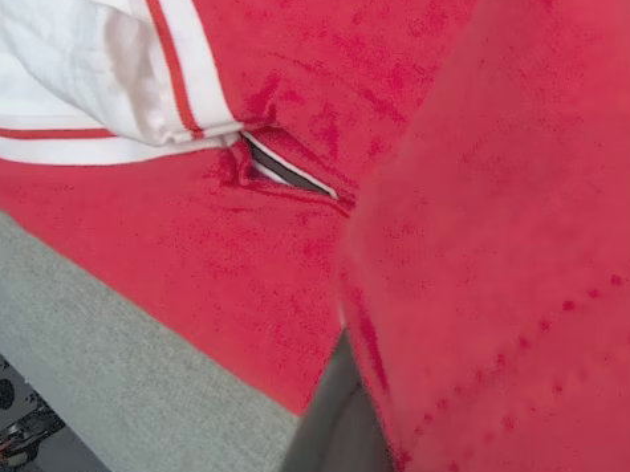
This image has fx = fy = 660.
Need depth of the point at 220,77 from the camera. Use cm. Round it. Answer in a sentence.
From the lens, the point at 220,77 is about 19cm away.
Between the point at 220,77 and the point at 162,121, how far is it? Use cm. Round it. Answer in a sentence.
The distance of the point at 162,121 from the point at 220,77 is about 2cm.
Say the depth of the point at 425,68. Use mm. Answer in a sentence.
From the viewpoint of this photo, the point at 425,68 is 163mm away.
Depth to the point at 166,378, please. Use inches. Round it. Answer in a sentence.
From the lens, the point at 166,378 is about 9in away.
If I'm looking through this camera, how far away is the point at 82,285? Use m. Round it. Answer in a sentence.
The point at 82,285 sits 0.26m from the camera.
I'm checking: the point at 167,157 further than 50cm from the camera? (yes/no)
no
